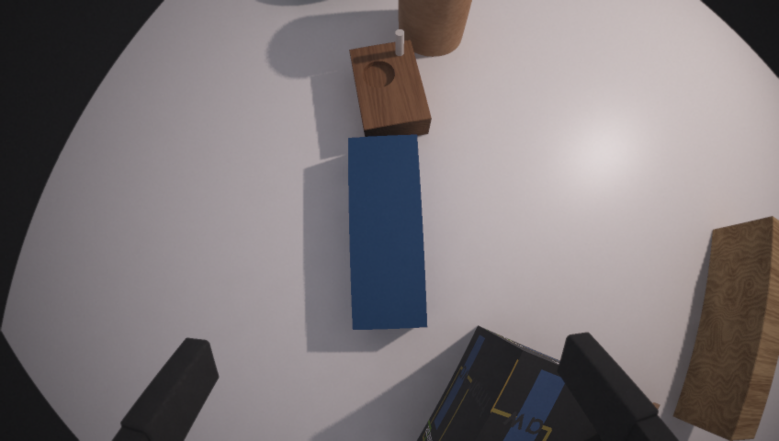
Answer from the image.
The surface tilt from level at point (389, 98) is 0°.
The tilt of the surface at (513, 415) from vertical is 90°.
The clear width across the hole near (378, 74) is 2.3 cm.
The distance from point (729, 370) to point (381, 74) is 35.7 cm.
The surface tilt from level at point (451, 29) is 89°.
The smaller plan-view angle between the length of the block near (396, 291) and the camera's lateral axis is 88°.
